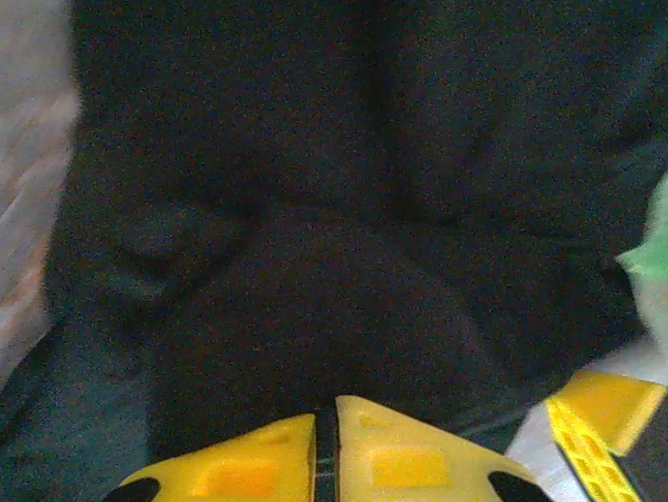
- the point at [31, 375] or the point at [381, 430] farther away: the point at [31, 375]
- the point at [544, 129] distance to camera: 18.9 centimeters
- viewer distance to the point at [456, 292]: 18.3 centimeters
